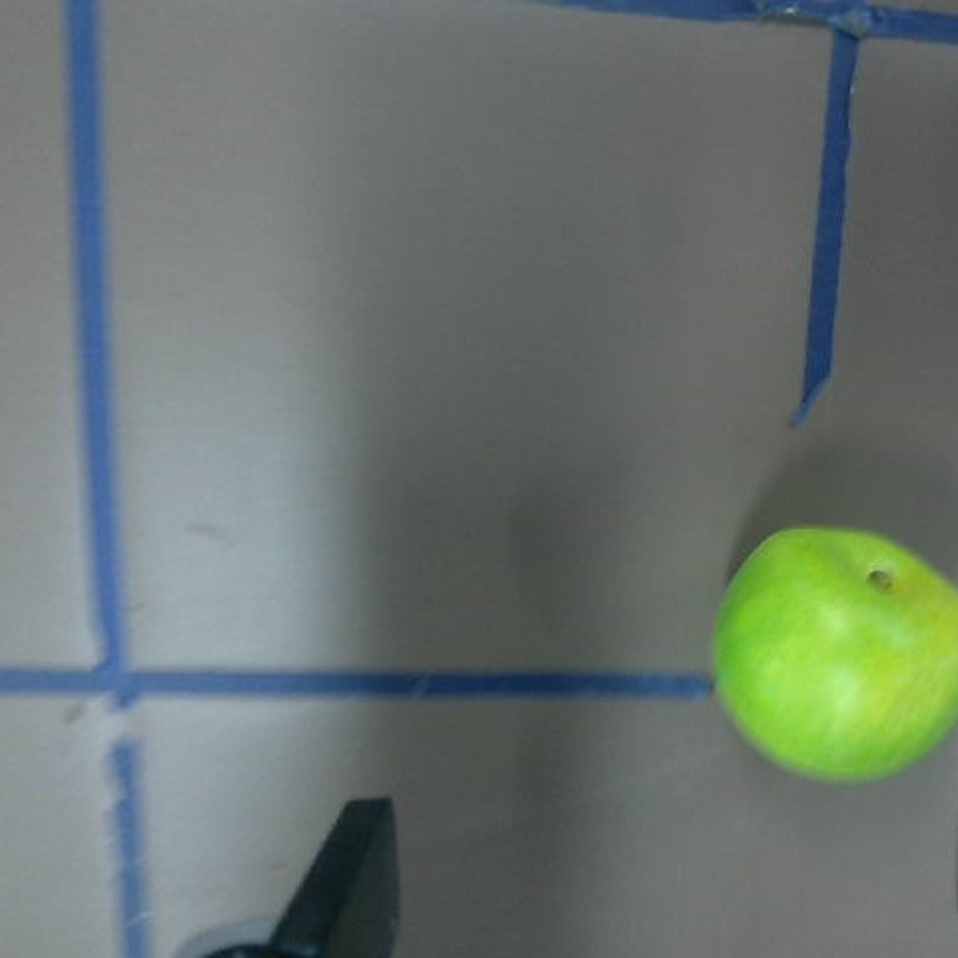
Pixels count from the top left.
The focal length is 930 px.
Please estimate how far the apple lies ahead of the gripper tips along its pointing axis. (Unit: meters) Format: JSON

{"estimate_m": 0.12}

What direction, left or right, puts the gripper in line with the apple? Format: JSON

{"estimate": "right"}

